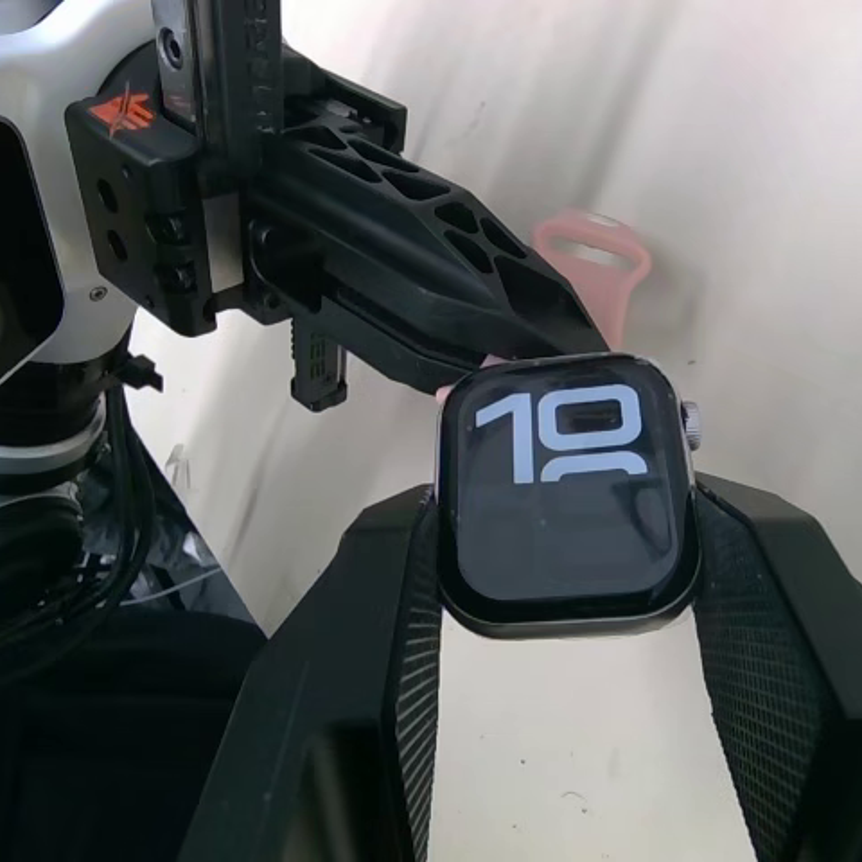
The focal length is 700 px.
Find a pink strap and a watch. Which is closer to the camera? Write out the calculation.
Pink strap: pixel (595, 250), depth ≈ 19.5 cm
Watch: pixel (570, 496), depth ≈ 9.0 cm
Comparison: 9.0 < 19.5
Answer: watch
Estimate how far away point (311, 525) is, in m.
0.291
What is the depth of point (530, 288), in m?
0.112
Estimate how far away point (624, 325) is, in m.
0.191
